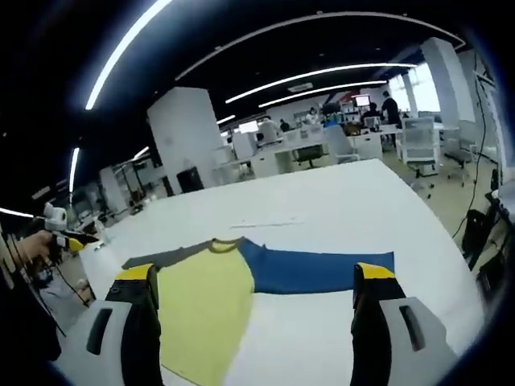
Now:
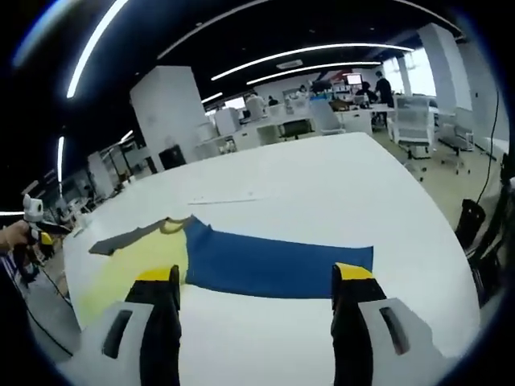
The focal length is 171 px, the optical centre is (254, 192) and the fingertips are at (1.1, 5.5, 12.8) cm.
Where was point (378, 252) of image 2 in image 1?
[397, 259]
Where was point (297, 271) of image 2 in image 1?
[340, 274]
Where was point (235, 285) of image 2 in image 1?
[293, 291]
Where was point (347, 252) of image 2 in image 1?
[372, 258]
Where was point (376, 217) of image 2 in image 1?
[392, 232]
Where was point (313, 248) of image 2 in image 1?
[348, 257]
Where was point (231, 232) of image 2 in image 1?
[283, 250]
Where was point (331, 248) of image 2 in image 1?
[361, 256]
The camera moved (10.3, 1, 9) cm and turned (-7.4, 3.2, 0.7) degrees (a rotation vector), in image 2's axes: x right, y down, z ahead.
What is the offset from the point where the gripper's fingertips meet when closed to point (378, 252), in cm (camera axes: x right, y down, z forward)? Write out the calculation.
Same point in image 1: (397, 259)
Lens distortion: too large to triangulate
Depth ≈ 20.1 cm
Right of the camera ≈ 19.1 cm
Down from the camera ≈ 9.3 cm
Offset = (right, down, depth) − fingertips = (19.1, 9.3, 20.1) − (1.1, 5.5, 12.8) = (18.0, 3.8, 7.3) cm
Would the fingertips close on that exact spot? no
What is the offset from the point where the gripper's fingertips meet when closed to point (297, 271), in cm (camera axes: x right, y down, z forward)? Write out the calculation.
Same point in image 1: (340, 274)
Lens distortion: too large to triangulate
Depth ≈ 23.1 cm
Right of the camera ≈ 6.3 cm
Down from the camera ≈ 11.8 cm
Offset = (right, down, depth) − fingertips = (6.3, 11.8, 23.1) − (1.1, 5.5, 12.8) = (5.2, 6.3, 10.3) cm
Would the fingertips close on that exact spot? no
